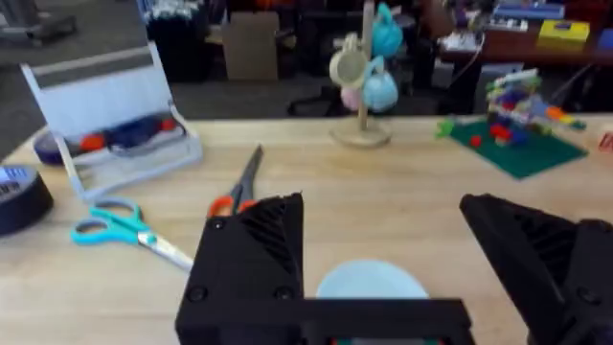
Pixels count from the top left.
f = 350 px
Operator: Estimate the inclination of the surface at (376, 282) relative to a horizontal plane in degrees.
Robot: 6
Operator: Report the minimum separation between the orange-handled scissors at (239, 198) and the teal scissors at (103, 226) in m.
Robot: 0.061
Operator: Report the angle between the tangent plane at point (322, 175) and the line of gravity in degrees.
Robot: 90
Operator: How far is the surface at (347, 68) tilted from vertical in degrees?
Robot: 21
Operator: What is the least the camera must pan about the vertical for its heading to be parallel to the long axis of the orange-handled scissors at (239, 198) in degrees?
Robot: 20
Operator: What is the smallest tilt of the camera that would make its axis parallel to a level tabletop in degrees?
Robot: 36
